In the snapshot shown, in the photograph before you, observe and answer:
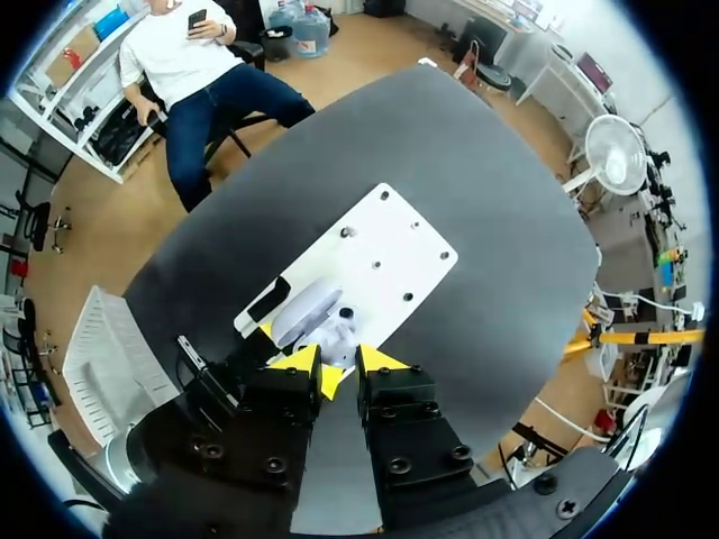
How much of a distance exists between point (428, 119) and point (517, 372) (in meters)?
0.488

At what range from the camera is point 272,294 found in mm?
281

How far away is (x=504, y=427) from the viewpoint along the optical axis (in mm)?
281

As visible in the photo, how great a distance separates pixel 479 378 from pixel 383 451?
341 mm

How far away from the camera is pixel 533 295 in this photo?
322 millimetres

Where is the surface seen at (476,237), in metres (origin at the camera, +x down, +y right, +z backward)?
(-0.038, 0.206, -0.335)

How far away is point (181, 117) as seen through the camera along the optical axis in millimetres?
607

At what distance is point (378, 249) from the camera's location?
320mm

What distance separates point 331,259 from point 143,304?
1.142ft

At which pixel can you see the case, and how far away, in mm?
(310,312), 128 mm

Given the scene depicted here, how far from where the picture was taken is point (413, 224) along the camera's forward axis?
32.4cm

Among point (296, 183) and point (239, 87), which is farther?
point (239, 87)

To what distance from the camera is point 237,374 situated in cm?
13.6

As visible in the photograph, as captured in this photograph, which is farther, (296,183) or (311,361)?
(296,183)

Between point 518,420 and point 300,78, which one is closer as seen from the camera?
point 518,420

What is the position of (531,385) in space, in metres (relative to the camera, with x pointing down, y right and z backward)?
(0.231, 0.345, -0.295)

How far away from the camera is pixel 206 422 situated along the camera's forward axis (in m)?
0.115
